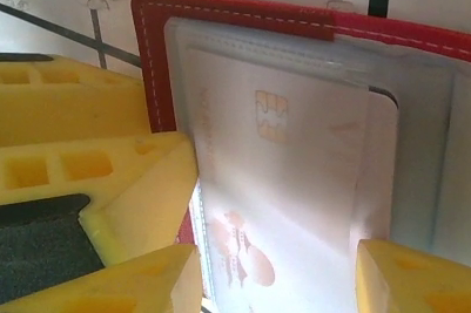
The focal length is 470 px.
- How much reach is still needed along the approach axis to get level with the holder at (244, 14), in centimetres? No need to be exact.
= 3
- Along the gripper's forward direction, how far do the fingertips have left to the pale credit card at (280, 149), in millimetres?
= 17
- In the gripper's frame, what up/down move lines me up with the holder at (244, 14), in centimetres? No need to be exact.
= up: 4
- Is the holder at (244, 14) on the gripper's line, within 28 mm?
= no
